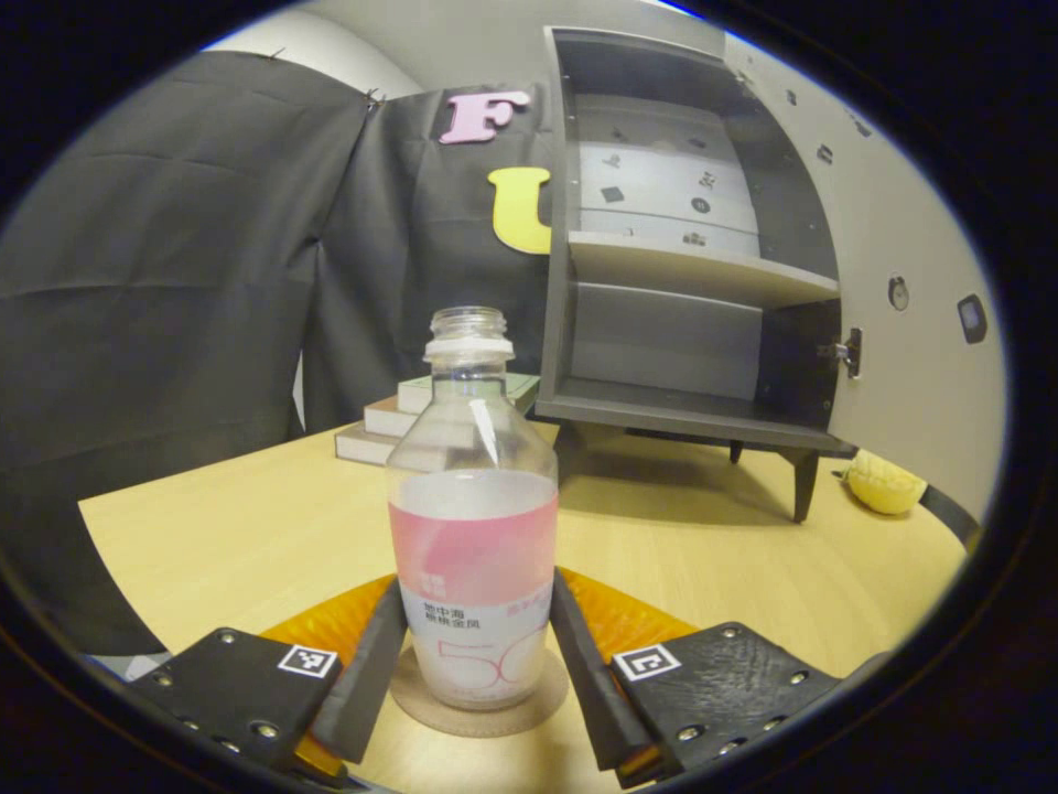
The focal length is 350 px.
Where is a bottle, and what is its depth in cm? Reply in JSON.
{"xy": [468, 467], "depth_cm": 10.2}
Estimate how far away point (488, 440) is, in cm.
10.7
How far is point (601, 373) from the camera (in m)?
0.618
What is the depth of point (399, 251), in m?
0.934
